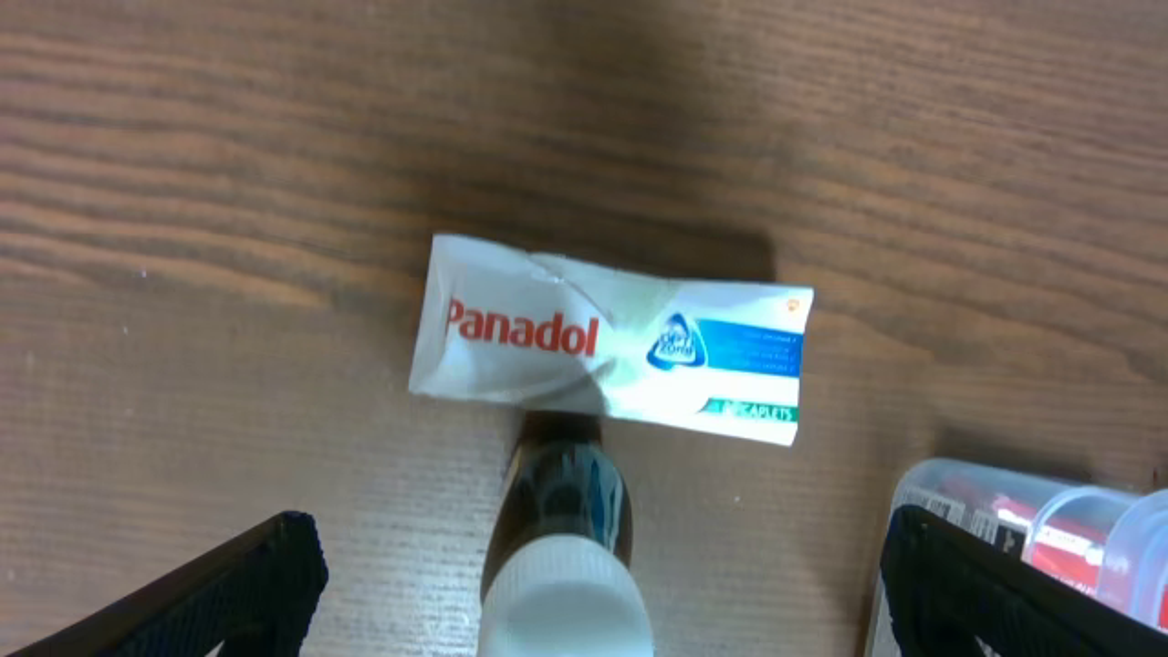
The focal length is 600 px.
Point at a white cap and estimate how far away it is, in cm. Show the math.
Position in the image: (561, 604)
Opposite edges: (488, 595), (639, 595)
Size in the image = 639 - 488 = 151 px
Physical size ≈ 2.6 cm
Distance from the camera = focal length * physical size / size in the image = 600 * 2.6 / 151 = 10.3 cm
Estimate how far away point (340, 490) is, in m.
0.202
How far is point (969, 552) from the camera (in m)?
0.075
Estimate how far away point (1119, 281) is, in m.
0.229
